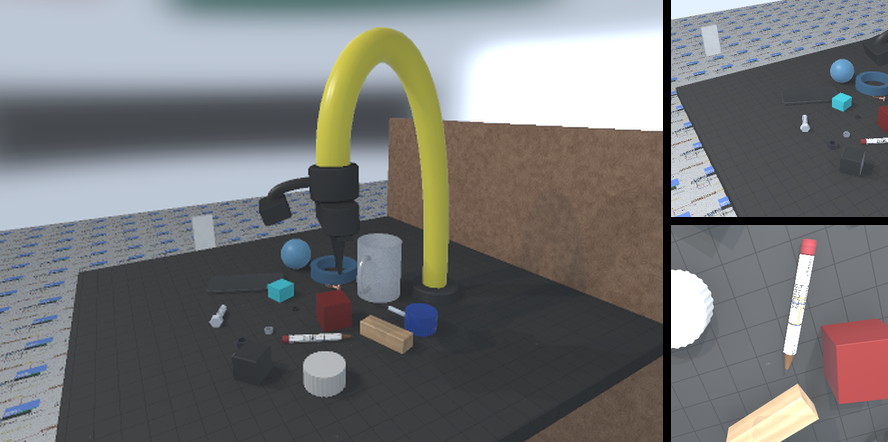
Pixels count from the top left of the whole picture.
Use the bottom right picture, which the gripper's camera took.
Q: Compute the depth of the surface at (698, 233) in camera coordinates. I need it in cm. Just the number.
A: 19.5
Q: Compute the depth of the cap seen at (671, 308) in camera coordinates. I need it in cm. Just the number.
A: 18.3
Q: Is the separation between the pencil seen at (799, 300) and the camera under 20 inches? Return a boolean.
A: True
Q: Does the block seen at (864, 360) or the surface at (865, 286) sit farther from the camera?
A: surface at (865, 286)
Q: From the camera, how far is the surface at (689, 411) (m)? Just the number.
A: 0.245
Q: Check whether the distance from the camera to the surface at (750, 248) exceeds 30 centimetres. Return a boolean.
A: False
